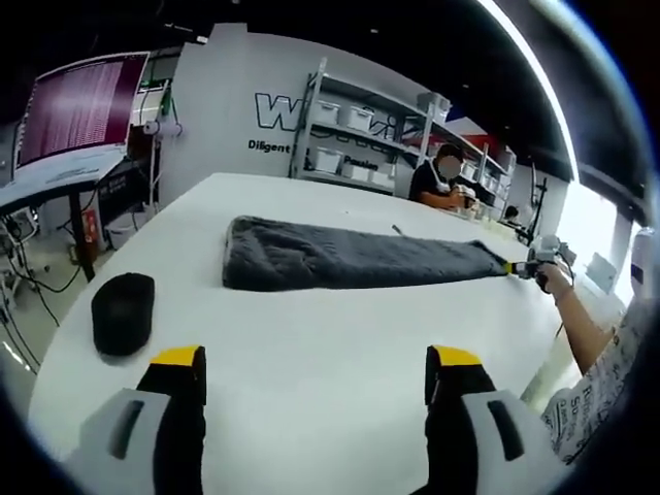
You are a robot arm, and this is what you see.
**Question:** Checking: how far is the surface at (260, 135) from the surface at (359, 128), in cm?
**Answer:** 120.1 cm

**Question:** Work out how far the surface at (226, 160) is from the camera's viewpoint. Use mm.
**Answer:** 2311 mm

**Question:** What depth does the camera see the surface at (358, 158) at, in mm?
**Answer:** 2862 mm

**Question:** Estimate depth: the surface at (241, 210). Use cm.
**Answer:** 47.2 cm

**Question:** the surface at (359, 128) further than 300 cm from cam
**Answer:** no

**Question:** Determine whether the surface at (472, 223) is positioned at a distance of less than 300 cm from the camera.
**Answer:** yes

